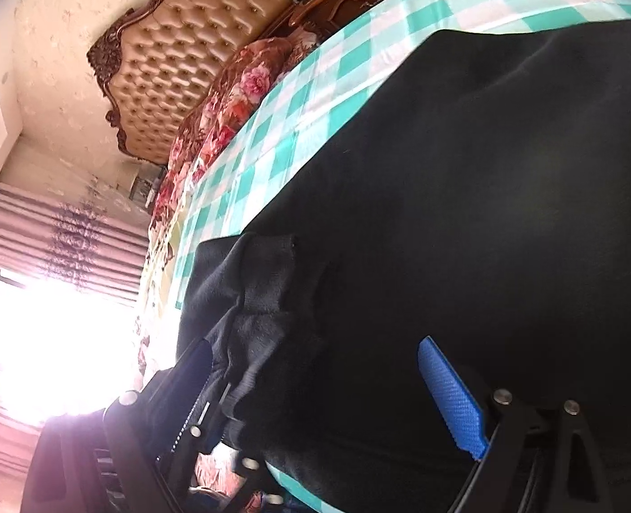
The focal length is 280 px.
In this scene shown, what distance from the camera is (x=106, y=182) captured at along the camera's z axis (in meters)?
2.41

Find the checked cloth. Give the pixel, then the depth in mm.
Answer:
[318,91], 343 mm

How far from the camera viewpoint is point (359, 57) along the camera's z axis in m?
0.29

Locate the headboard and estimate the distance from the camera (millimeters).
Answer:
(170,73), 1327 millimeters

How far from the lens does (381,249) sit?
6.70 inches

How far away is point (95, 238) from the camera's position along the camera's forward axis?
2.16 metres

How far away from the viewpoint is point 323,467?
0.14m

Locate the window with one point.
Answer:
(48, 352)

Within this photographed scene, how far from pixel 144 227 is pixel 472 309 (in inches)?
120.31

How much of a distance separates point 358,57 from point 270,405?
15.13 inches

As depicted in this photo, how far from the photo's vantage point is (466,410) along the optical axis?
2.53 inches

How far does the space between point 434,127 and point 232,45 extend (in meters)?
1.60

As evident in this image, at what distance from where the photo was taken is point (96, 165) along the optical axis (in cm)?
215.5

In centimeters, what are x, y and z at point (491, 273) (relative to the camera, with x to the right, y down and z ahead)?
(8.3, 0.7, 11.3)

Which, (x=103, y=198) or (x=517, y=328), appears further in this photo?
(x=103, y=198)

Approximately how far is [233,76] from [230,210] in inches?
38.64

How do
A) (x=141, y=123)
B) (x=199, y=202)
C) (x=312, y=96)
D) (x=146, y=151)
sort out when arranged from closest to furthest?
1. (x=312, y=96)
2. (x=199, y=202)
3. (x=141, y=123)
4. (x=146, y=151)

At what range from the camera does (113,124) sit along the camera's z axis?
169.3 centimetres

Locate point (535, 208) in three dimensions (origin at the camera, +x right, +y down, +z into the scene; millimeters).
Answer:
(102, -24, 100)

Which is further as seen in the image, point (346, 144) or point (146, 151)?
point (146, 151)

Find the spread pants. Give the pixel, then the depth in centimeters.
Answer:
[498, 172], 11.7 centimeters
